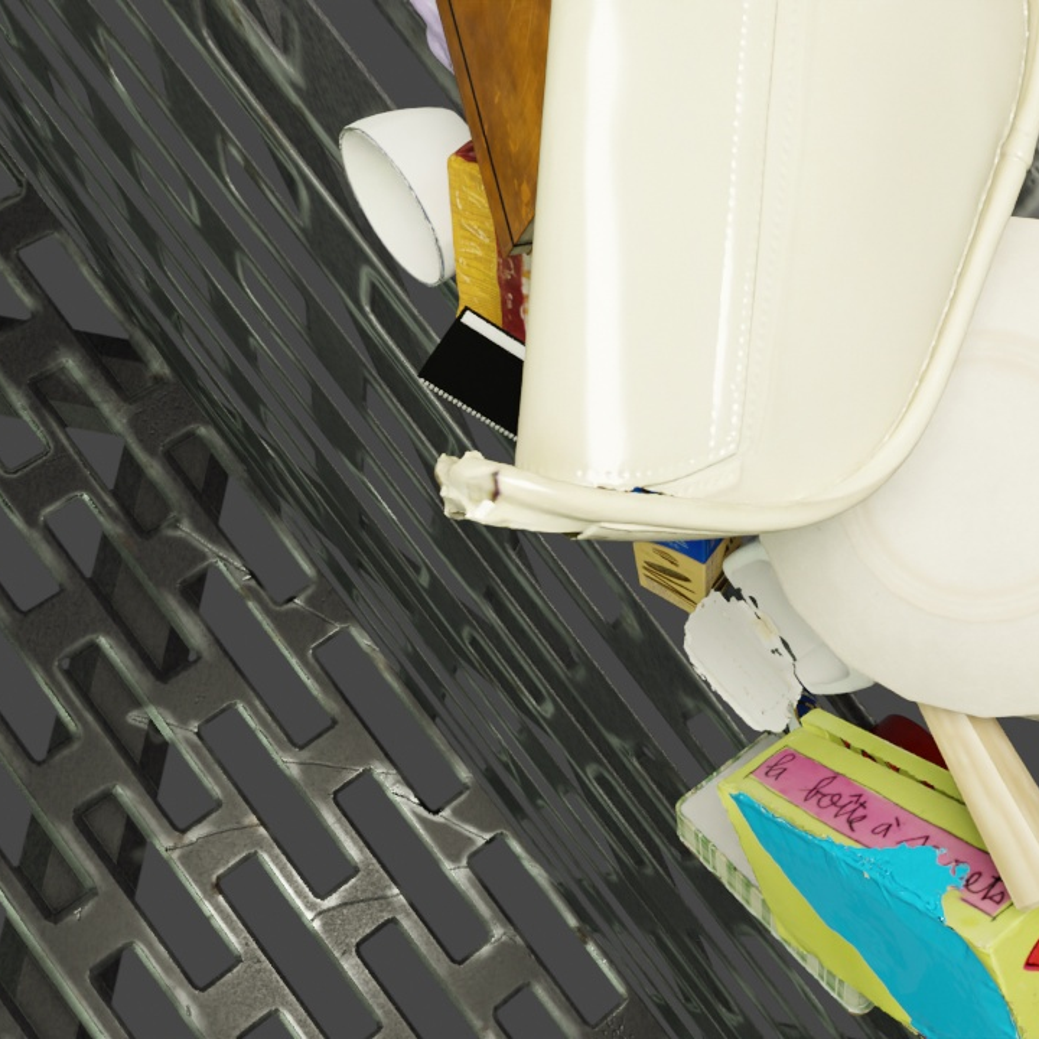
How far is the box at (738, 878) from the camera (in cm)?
99.0
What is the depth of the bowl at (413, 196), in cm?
88.3
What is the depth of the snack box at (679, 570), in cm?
81.4
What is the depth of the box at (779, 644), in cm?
77.1
